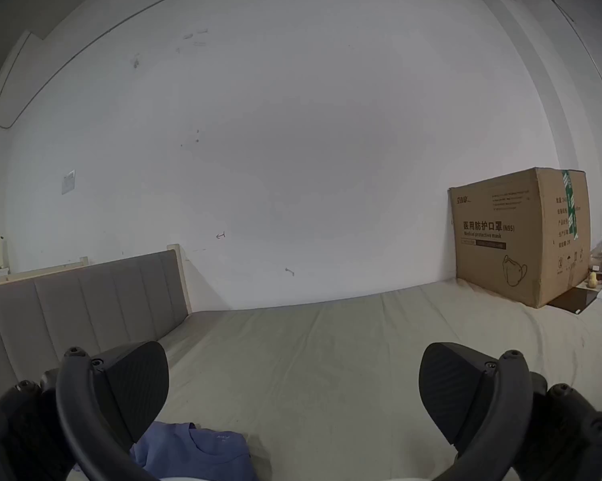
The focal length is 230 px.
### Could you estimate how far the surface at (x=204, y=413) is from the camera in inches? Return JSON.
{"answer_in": 14.9}

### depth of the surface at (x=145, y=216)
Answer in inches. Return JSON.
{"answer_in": 44.5}

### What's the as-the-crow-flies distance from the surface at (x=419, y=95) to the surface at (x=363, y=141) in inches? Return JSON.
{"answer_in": 19.5}

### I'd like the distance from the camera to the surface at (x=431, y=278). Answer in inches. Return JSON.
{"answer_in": 43.6}

